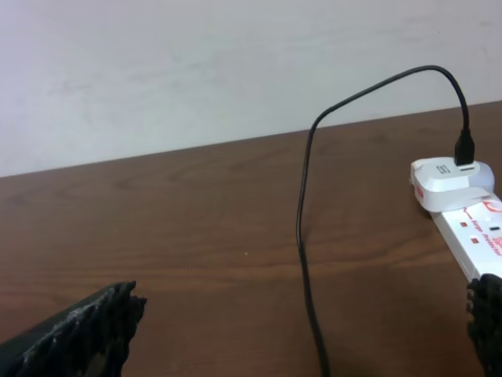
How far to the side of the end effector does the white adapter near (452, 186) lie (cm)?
Something like 14.6 cm to the right.
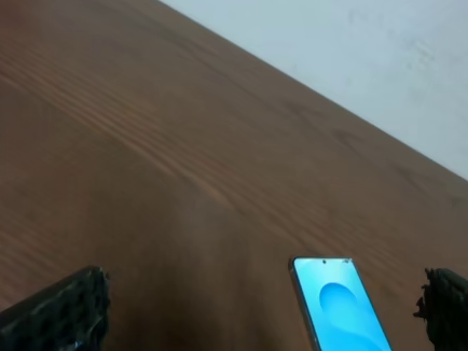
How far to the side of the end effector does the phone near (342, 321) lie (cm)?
Something like 6.2 cm to the right.
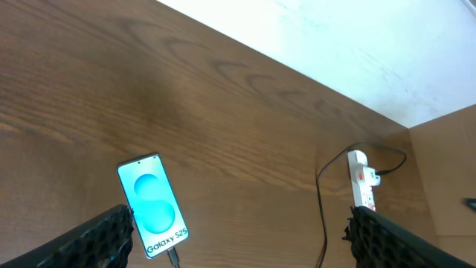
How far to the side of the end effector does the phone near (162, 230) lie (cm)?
Something like 11.9 cm to the left.
